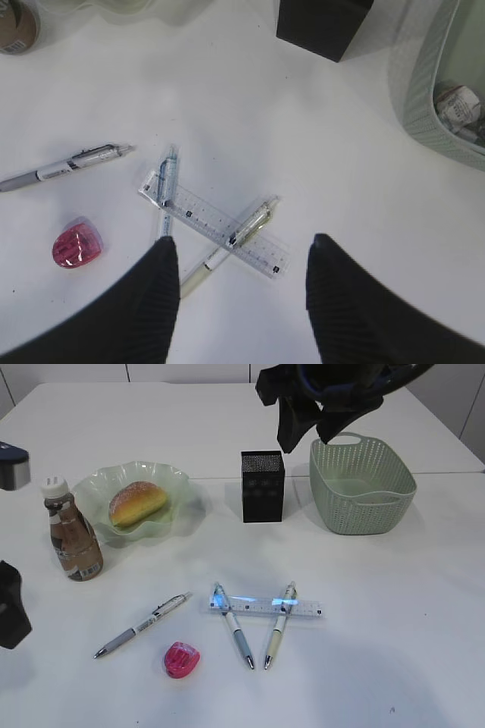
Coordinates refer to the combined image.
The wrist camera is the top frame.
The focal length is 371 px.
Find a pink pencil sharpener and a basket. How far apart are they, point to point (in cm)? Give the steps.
Pink pencil sharpener: pixel (76, 246), depth: about 36.1 cm
Basket: pixel (420, 84), depth: about 31.6 cm
Gap across the image: about 34.3 cm
Depth gap = 36.1 - 31.6 = 4.5 cm
Distance = sqrt(gap across the image^2 + depth gap^2) = sqrt(34.3^2 + 4.5^2) = 34.6 cm
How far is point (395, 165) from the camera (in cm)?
37.3
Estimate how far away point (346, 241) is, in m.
0.37
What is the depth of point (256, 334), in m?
0.36
